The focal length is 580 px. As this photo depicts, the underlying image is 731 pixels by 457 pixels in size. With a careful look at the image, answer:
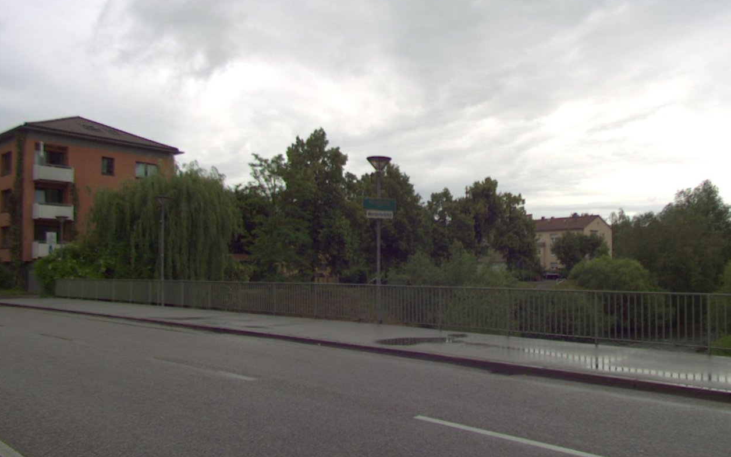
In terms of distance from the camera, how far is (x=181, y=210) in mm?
35232

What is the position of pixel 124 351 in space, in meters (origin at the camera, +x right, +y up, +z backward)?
(-4.50, -2.25, -11.29)

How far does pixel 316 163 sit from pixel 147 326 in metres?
33.5

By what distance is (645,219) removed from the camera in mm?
67093

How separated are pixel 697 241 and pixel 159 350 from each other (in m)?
73.0

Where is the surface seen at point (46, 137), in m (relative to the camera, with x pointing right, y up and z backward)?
(-23.50, 6.54, -45.67)

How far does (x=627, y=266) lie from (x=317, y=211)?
33976 mm

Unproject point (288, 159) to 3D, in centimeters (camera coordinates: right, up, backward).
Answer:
(-639, 562, -5025)

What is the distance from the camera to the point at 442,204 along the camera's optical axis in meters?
66.8

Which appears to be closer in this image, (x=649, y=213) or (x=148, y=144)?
(x=148, y=144)

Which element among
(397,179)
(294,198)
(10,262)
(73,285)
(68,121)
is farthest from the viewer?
(397,179)

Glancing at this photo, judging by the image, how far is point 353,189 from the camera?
5055cm

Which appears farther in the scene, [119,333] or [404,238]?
[404,238]

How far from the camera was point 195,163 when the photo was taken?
134 feet

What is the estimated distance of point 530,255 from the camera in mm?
77559

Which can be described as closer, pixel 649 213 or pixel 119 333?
pixel 119 333

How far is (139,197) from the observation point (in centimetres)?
3527

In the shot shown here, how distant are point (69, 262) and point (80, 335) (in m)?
21.5

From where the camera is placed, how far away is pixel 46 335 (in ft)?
48.3

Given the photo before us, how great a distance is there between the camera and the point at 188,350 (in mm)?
11307

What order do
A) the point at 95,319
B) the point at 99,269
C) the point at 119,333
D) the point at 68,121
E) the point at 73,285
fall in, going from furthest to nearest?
the point at 68,121 → the point at 99,269 → the point at 73,285 → the point at 95,319 → the point at 119,333

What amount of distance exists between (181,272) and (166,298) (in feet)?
41.2

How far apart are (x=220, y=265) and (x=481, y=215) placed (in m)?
39.6
